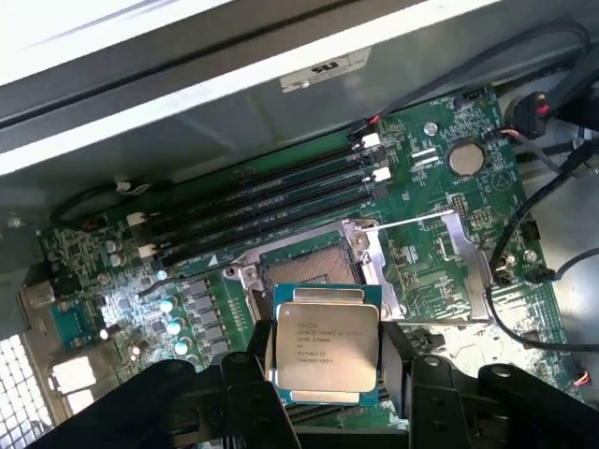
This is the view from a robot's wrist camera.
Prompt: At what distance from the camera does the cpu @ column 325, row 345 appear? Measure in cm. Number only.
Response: 14.1

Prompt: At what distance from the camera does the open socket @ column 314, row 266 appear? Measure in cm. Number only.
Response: 23.1

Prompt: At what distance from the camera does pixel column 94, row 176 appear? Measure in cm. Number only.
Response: 17.7

